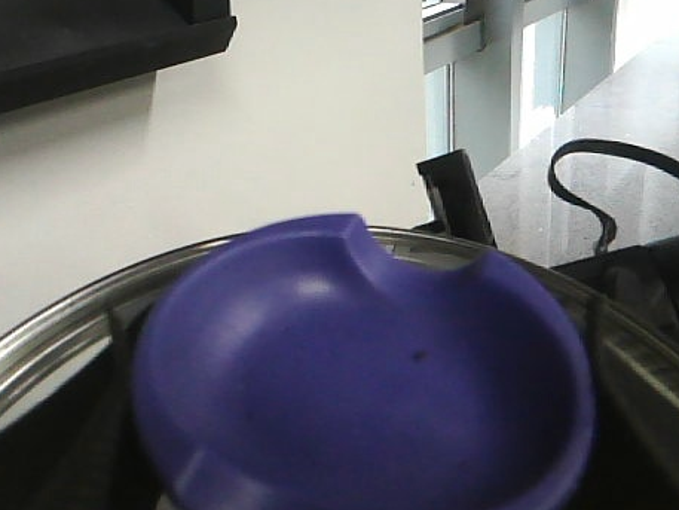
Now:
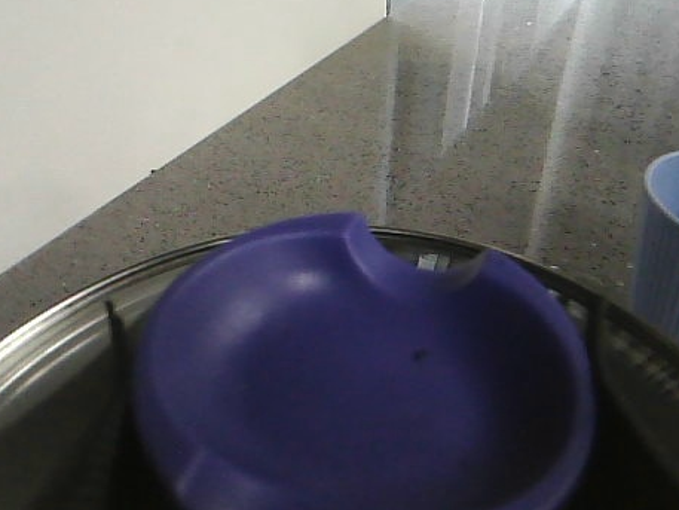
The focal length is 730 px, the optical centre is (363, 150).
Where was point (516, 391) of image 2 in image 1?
on the gripper
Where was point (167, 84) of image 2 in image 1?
hidden
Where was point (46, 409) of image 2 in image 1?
on the gripper
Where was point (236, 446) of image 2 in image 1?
on the gripper
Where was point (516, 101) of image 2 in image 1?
hidden
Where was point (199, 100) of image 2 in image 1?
hidden
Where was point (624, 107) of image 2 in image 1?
hidden
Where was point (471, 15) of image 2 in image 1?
[502, 220]
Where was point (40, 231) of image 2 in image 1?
hidden
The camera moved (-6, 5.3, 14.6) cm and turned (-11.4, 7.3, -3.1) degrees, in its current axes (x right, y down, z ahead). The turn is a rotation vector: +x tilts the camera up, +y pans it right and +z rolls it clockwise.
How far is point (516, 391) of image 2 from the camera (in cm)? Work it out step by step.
Same point in image 1: it moves with the camera, so can't triangulate
Depth by eye ~ 8.8 cm
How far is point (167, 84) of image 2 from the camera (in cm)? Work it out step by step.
Same point in image 1: hidden, so can't triangulate
Depth by eye ~ 47.9 cm
